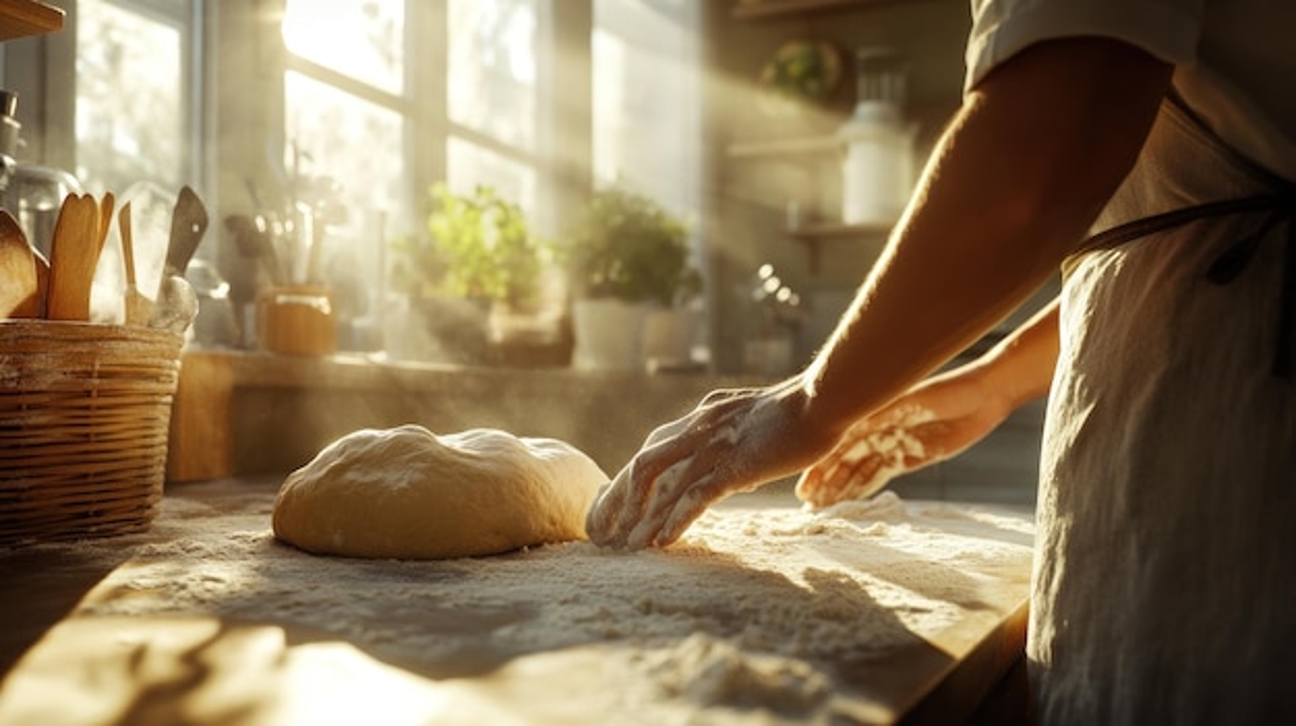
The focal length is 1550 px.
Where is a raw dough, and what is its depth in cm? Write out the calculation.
Position in the image: (437, 493)
Opposite edges: (276, 501), (603, 480)
Span in the image = sqrt((603 - 276)^2 + (501 - 480)^2) = 328 px
Actual span ≈ 27.2 cm
Distance from the camera = focal length * actual span / span in the image = 1550 * 27.2 / 328 = 128.5 cm
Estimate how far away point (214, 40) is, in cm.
216.8
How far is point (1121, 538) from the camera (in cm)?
102.5
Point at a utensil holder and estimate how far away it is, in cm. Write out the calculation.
Position in the image: (297, 321)
Opposite edges: (257, 311), (336, 331)
Span in the image = sqrt((336 - 257)^2 + (331 - 311)^2) = 81 px
Actual span ≈ 10.5 cm
Distance from the camera = focal length * actual span / span in the image = 1550 * 10.5 / 81 = 200.9 cm
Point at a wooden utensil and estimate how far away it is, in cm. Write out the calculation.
Position in the image: (73, 259)
Opposite edges: (65, 319), (83, 195)
Span in the image = sqrt((83 - 65)^2 + (319 - 195)^2) = 125 px
Actual span ≈ 10.2 cm
Distance from the camera = focal length * actual span / span in the image = 1550 * 10.2 / 125 = 126.5 cm
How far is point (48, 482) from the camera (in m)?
1.234
